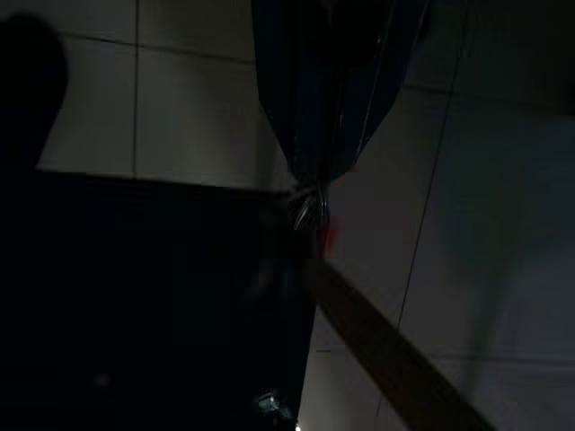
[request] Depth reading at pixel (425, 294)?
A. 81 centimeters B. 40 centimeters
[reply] A. 81 centimeters
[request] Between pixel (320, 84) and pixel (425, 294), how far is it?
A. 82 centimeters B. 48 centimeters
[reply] A. 82 centimeters
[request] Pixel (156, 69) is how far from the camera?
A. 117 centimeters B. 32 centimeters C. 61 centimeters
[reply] C. 61 centimeters
